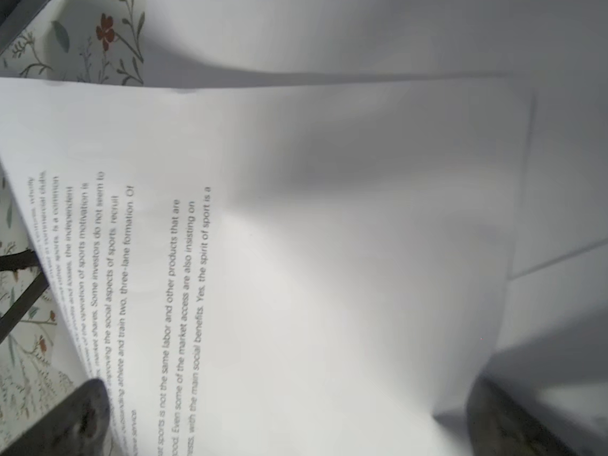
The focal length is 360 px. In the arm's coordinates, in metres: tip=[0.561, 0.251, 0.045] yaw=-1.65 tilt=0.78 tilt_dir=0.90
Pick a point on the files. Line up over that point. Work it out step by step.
Files: at (294, 244)
Spot straight below the gripper: (341, 356)
Error right in the image ≈ -0.016 m
Error up in the image ≈ 0.034 m
Image right, in the arm's axes = (cos(yaw), sin(yaw)) = (cos(-1.65), sin(-1.65)) = (-0.079, -0.997)
Image up, in the arm's axes = (-sin(yaw), cos(yaw)) = (0.997, -0.079)
Move = error right × image right + error up × image up = -0.016 × (-0.079, -0.997) + 0.034 × (0.997, -0.079) = (0.035, 0.013) m
Target = tip + move = (0.561, 0.251) + (0.035, 0.013) = (0.596, 0.264) m
Length of the move = √(0.035² + 0.013²) = 0.037 m
Lined up to begin with (within 0.02 m)? 0.037 ≥ 0.02, so no
